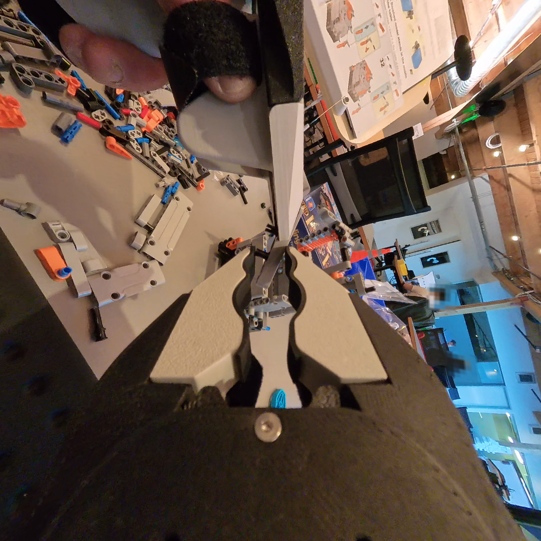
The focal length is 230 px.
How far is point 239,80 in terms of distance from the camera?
93 millimetres

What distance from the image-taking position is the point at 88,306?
6.44 inches

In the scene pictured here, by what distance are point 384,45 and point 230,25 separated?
0.457 metres

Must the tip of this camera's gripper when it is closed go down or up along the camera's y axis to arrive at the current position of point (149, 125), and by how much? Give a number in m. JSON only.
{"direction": "up", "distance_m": 0.139}

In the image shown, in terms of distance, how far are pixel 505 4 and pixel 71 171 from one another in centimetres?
626.3

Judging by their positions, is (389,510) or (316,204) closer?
(389,510)

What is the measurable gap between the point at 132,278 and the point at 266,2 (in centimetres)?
18.5

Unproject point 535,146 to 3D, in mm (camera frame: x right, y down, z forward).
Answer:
(4620, -2154, 3957)

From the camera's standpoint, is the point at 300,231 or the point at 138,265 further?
the point at 300,231

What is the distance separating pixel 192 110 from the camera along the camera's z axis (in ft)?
0.342

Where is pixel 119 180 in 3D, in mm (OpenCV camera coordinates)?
(-137, -82, 206)

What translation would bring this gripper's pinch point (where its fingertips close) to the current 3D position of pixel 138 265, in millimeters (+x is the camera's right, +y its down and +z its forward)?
(-113, 10, 42)

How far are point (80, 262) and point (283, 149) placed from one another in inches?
6.28

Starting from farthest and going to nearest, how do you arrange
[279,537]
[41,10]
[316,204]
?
1. [316,204]
2. [41,10]
3. [279,537]

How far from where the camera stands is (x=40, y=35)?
17.5cm

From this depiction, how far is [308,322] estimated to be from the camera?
80 millimetres

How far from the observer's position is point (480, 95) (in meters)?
3.713

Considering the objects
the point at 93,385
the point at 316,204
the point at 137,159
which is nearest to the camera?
the point at 93,385

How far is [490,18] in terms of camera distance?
12.200ft

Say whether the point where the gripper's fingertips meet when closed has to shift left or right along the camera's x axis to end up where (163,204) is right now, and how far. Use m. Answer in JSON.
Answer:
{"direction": "left", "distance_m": 0.113}

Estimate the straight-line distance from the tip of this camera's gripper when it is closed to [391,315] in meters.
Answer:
0.522

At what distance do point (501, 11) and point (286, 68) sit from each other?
6.283 m

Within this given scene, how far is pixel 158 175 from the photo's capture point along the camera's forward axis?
0.801 ft

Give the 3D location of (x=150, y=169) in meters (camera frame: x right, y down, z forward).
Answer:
(-0.125, -0.105, 0.237)

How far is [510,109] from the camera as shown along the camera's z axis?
444.5 cm

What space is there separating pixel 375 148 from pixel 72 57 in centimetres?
131.5

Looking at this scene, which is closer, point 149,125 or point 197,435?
point 197,435
